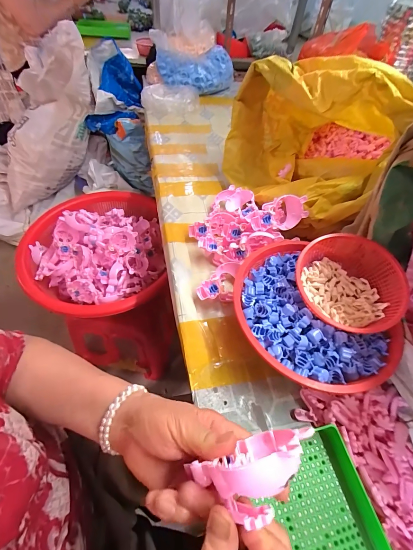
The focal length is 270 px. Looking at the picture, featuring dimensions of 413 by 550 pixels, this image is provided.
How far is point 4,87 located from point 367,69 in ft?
6.658

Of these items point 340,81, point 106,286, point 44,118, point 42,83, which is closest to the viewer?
point 340,81

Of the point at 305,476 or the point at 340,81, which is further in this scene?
the point at 340,81

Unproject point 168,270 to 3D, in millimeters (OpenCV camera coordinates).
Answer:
(-70, -10, 490)

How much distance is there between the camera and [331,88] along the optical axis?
40.1 cm

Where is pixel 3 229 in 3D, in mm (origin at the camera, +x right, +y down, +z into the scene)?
(-930, -213, 1189)

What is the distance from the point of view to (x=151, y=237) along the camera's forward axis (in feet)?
2.380

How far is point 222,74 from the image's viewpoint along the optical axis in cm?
94.5

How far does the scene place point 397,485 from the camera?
31.0cm

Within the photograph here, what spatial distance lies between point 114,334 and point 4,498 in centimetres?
58.5

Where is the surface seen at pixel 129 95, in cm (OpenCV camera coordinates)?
(-32.0, -74.6, 104.8)

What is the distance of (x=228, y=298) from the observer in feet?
1.491

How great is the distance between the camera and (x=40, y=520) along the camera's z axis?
27.2 centimetres

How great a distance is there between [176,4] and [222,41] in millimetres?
222

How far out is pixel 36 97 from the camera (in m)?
1.022

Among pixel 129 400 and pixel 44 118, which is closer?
pixel 129 400

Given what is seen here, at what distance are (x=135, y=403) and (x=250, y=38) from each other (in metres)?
1.524

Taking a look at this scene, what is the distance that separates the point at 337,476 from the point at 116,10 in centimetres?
272.2

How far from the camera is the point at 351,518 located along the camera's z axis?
0.309 meters

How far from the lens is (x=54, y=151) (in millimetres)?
1068

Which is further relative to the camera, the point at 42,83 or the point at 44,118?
the point at 44,118

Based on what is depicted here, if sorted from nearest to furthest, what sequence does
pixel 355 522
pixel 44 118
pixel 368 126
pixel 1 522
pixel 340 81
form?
pixel 1 522 → pixel 355 522 → pixel 340 81 → pixel 368 126 → pixel 44 118

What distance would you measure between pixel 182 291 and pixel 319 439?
27.9 centimetres
